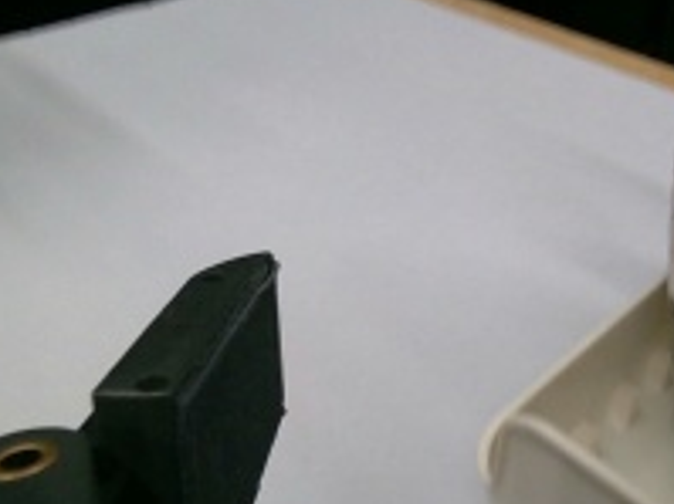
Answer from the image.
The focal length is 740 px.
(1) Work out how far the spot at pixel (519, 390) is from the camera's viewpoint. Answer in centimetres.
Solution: 28.5
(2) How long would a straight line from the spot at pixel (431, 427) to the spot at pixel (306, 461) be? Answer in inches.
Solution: 1.9
